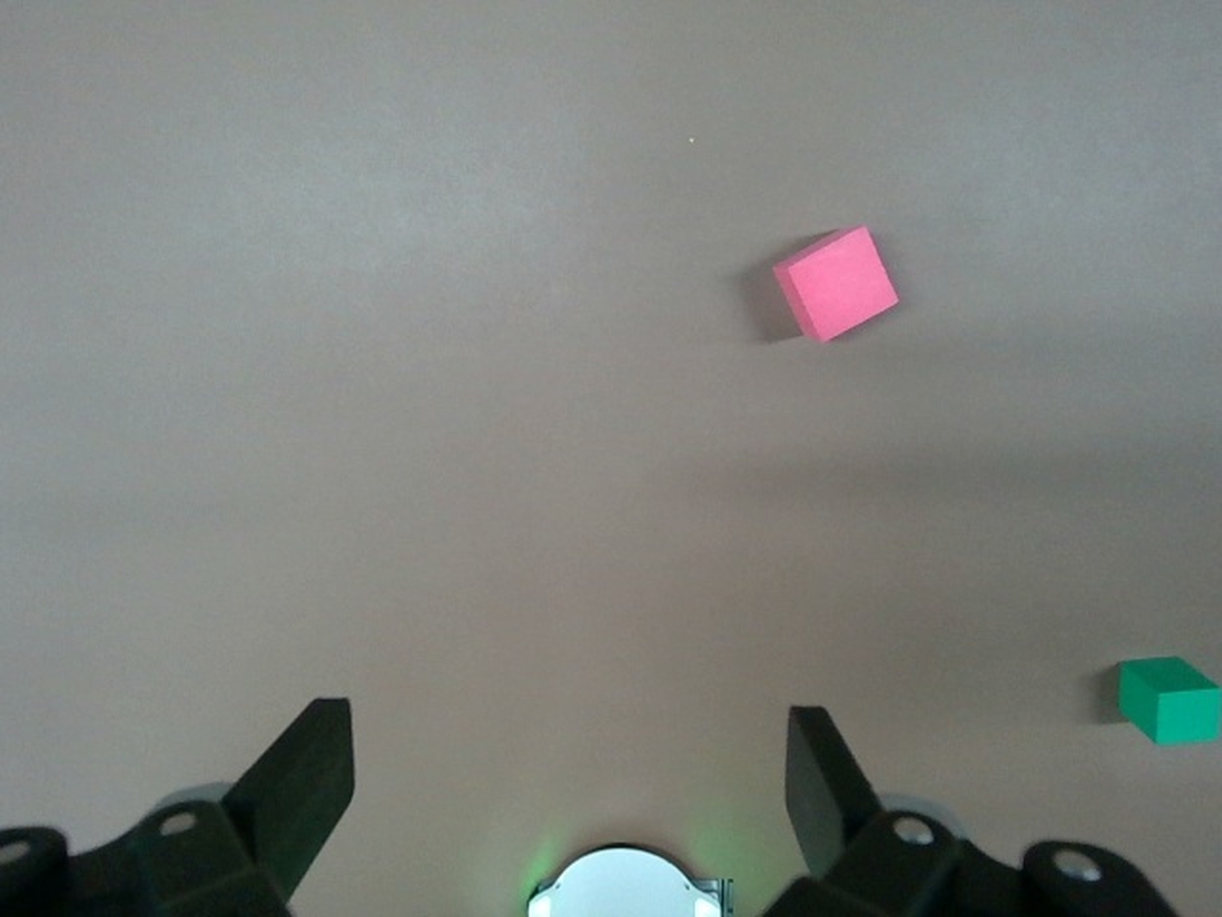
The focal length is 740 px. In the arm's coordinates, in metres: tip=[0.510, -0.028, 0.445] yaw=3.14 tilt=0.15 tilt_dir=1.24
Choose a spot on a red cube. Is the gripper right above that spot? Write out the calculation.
Red cube: pixel (837, 285)
Spot straight below the gripper: (630, 418)
Error right in the image ≈ 0.147 m
Error up in the image ≈ 0.101 m
Image right, in the arm's axes = (cos(yaw), sin(yaw)) = (cos(3.14), sin(3.14)) = (-1.000, 0.002)
Image up, in the arm's axes = (-sin(yaw), cos(yaw)) = (-0.002, -1.000)
Move = error right × image right + error up × image up = 0.147 × (-1.000, 0.002) + 0.101 × (-0.002, -1.000) = (-0.147, -0.101) m
Goal = tip + move = (0.510, -0.028) + (-0.147, -0.101) = (0.363, -0.129) m
Distance to move = √((-0.147)² + (-0.101)²) = 0.178 m
Lined up (within 0.02 m)? 0.178 ≥ 0.02, so no
